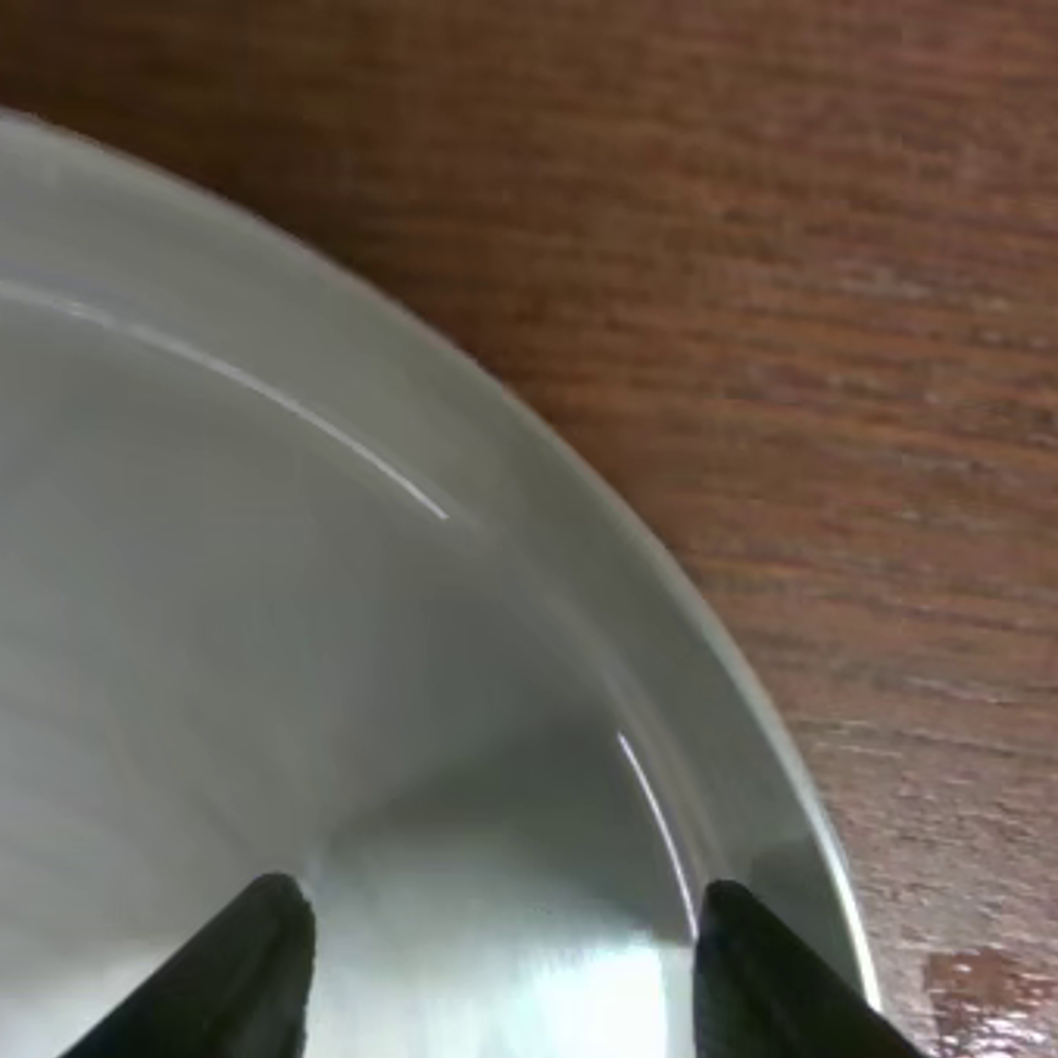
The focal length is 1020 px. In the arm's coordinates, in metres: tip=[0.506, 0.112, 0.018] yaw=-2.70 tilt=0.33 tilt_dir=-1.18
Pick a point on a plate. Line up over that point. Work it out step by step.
Plate: pixel (76, 591)
Spot straight below the gripper: (489, 858)
Offset right in the image: about -0.044 m
Offset up in the image: about 0.030 m
Image right, in the arm's axes = (cos(yaw), sin(yaw)) = (cos(-2.70), sin(-2.70)) = (-0.904, -0.427)
Image up, in the arm's axes = (-sin(yaw), cos(yaw)) = (0.427, -0.904)
Move = offset right * image right + offset up * image up = -0.044 * (-0.904, -0.427) + 0.030 * (0.427, -0.904) = (0.053, -0.008) m
Goal = tip + move = (0.506, 0.112) + (0.053, -0.008) = (0.559, 0.104) m
Length of the move = sqrt(0.053^2 + (-0.008)^2) = 0.054 m
Lined up to begin with (within 0.02 m)? 0.054 >= 0.02, so no
